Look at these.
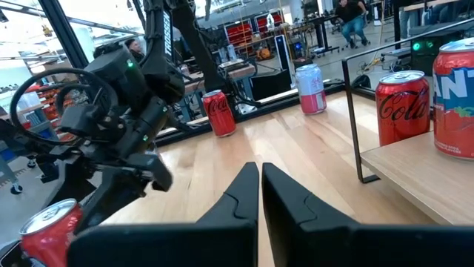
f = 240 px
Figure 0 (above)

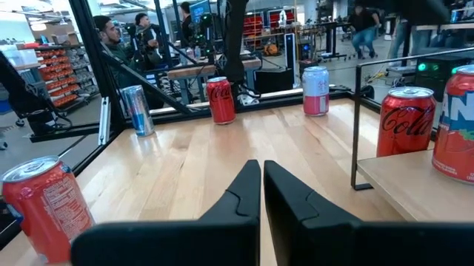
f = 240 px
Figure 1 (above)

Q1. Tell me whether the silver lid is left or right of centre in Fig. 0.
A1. left

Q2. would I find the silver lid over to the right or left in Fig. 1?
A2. right

